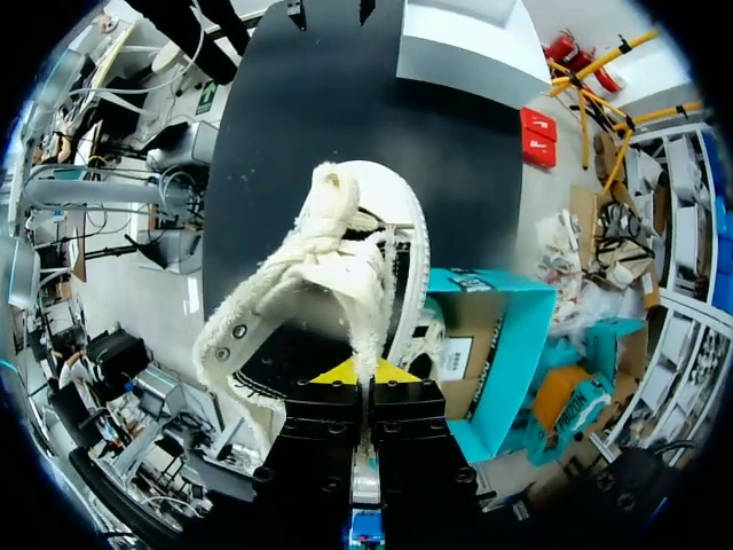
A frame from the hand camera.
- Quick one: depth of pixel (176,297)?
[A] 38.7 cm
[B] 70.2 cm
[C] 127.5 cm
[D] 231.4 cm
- [C]
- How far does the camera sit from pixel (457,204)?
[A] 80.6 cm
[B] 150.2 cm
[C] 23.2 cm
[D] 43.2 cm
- [D]
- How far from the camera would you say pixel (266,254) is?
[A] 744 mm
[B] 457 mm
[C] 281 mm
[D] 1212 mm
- [B]
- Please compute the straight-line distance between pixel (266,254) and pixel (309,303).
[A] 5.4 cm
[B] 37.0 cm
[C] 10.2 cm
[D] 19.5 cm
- [B]
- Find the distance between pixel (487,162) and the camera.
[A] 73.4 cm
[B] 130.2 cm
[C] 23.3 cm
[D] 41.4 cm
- [D]
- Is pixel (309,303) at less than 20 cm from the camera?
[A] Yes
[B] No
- [A]
